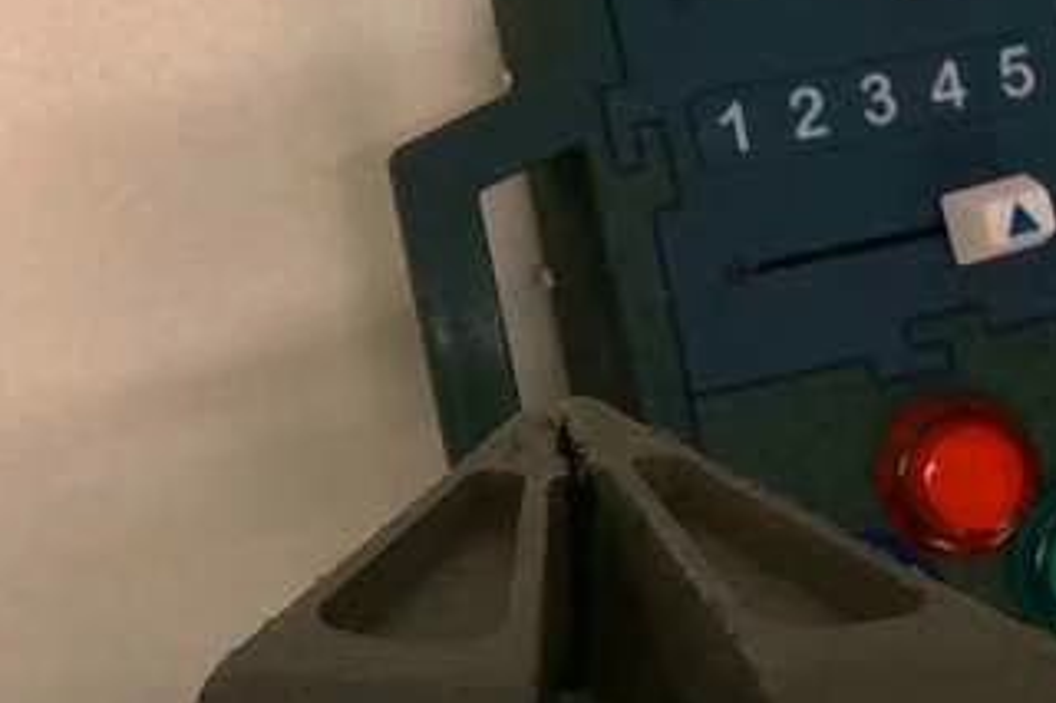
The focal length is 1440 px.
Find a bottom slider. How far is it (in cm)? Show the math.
Location: (1001, 222)
Opposite edges: (949, 232), (1055, 203)
Apparent span = √((1055 - 949)² + (232 - 203)²) = 110 px
True span ≈ 2.0 cm
Distance = focal length · true span / apparent span = 1440 · 2.0 / 110 = 26.2 cm
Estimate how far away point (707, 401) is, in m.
0.278
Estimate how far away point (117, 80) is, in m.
0.353
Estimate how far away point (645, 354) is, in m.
0.277
